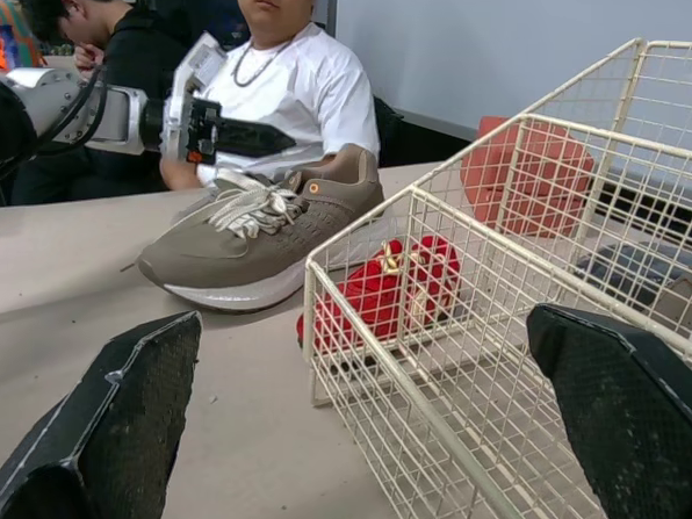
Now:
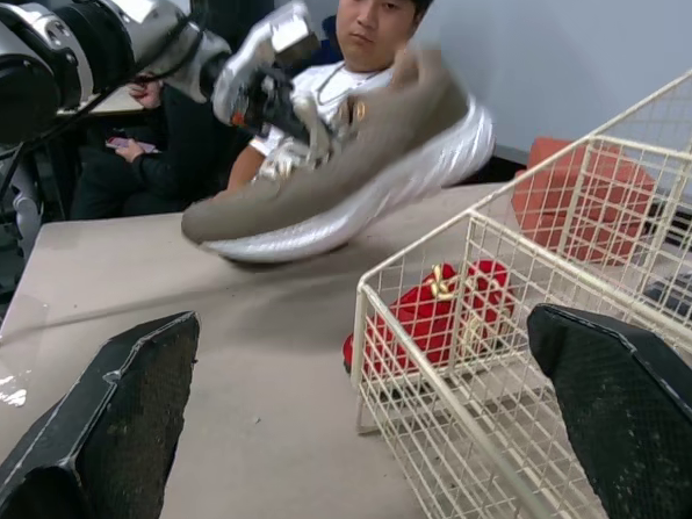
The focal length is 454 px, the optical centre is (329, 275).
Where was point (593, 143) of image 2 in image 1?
[526, 121]
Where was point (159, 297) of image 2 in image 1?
[110, 283]
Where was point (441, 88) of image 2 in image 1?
moved
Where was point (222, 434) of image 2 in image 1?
hidden
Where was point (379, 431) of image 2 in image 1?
[331, 402]
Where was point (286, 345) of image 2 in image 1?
[240, 325]
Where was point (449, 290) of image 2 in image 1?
[397, 265]
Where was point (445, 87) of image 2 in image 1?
moved
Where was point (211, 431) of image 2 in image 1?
hidden
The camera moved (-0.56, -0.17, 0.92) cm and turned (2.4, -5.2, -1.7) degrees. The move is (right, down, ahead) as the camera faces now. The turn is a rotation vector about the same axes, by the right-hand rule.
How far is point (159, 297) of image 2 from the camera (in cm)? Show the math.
Same point in image 1: (110, 283)
Lens distortion: small
With the camera's turn undone = (110, 283) rotated by (-2.4, 5.2, 1.7) degrees = (158, 296)
Shift in x = 158 - 159 = -1 px, too small to triangulate
Depth ≈ 43.2 cm
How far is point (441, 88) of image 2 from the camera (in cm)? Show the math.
Same point in image 1: it moved, so can't triangulate
Depth ≈ 36.7 cm
